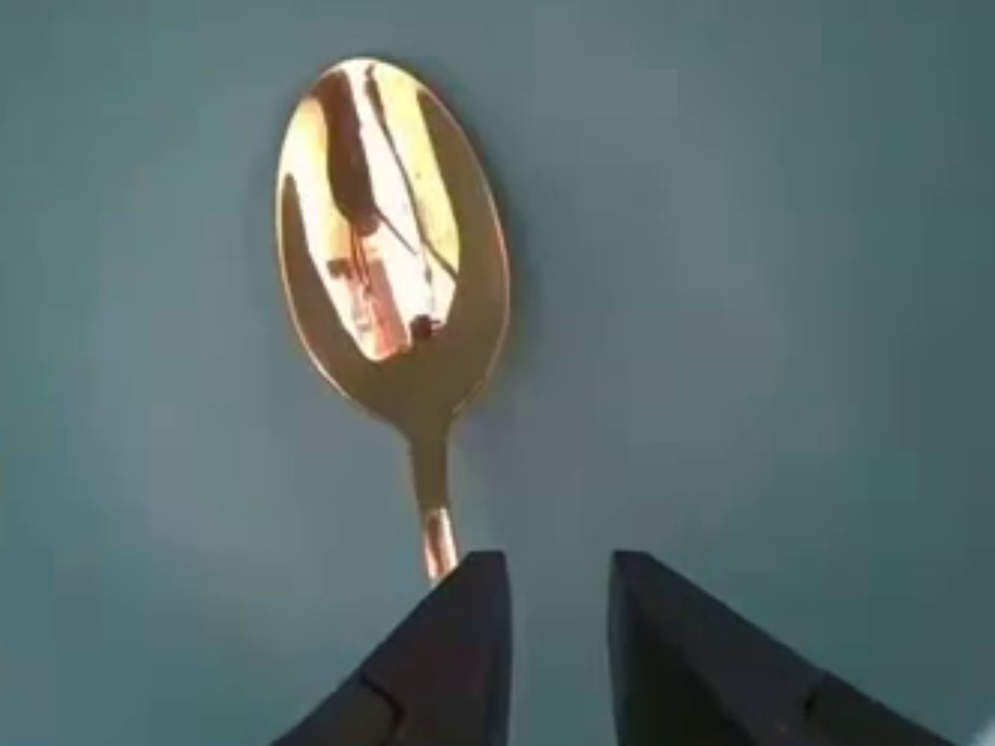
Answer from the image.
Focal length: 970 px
> Would the gripper still be short of the gold spoon @ 391,238 after advancing 10cm in the direction it points?
No.
> Check the wrist cam and decide if the hand goes up or down to aim at the gold spoon @ 391,238.
Up.
> Is the gripper currently to the right of the gold spoon @ 391,238, so that it must move left?
Yes.
